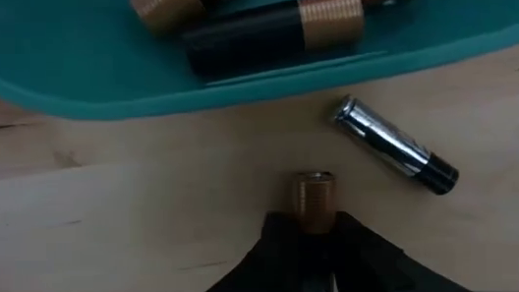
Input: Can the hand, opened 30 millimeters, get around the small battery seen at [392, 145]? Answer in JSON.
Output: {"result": true}
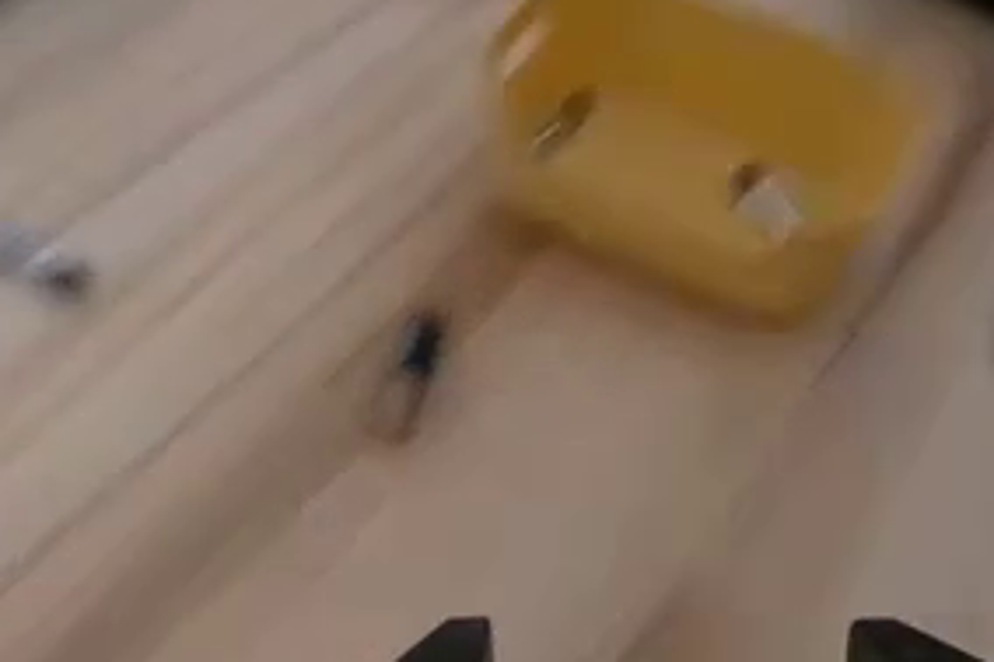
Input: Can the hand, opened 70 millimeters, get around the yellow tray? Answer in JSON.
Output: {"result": false}
